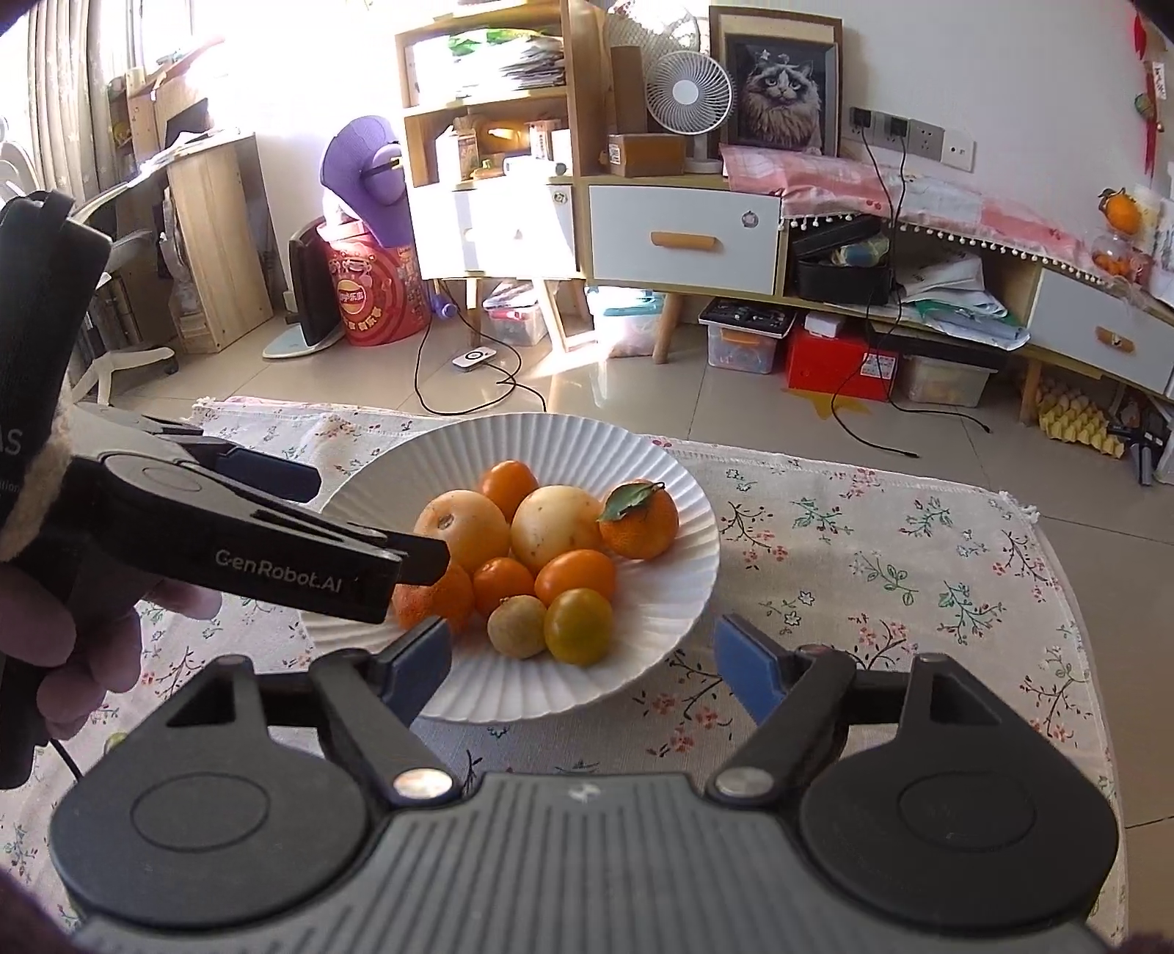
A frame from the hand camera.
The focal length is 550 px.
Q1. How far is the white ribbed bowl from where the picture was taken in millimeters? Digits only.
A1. 239

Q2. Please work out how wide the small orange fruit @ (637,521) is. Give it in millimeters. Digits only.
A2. 37

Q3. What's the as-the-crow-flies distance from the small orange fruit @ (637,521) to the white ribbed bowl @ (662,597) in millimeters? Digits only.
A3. 36

